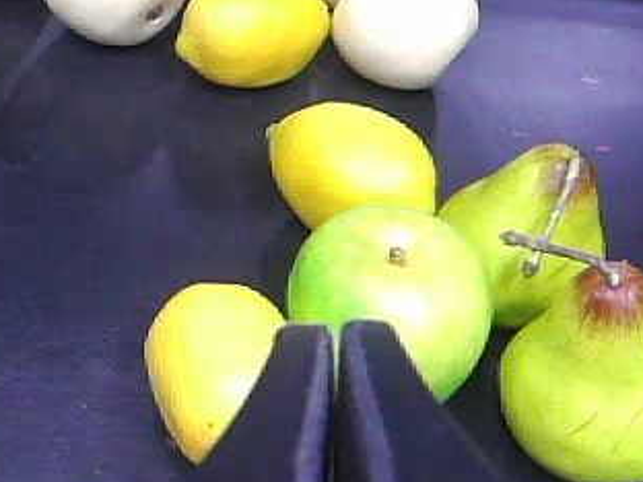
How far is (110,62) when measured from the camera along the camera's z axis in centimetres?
59.2

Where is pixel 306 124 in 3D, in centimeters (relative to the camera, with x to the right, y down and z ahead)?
(-0.7, -5.4, 47.3)

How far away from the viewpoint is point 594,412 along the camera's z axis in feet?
1.218

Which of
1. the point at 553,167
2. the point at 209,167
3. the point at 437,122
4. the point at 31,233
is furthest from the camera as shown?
the point at 437,122

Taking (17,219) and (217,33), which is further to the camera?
(217,33)

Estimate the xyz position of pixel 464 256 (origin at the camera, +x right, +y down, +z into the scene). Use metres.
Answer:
(0.055, 0.006, 0.393)

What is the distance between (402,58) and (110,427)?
0.274 meters

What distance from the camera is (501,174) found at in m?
0.438

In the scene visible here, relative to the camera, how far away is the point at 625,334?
36.0 centimetres

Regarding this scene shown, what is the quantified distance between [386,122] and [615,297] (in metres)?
0.155

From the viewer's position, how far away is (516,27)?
2.254 ft

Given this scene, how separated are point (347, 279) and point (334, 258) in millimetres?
12

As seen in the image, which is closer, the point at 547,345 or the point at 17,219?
the point at 547,345

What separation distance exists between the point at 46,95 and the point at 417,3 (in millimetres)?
212

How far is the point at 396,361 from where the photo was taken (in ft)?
0.351

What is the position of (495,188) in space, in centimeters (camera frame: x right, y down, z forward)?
(7.4, -2.2, 43.4)

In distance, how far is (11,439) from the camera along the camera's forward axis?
38.8 centimetres

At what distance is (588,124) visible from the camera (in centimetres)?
60.6

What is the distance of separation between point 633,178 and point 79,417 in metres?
0.332

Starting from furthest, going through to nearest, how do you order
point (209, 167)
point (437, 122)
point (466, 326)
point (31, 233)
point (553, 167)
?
1. point (437, 122)
2. point (209, 167)
3. point (31, 233)
4. point (553, 167)
5. point (466, 326)

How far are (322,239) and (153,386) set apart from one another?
3.29 inches

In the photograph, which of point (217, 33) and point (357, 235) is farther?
point (217, 33)

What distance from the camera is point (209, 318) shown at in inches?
14.81
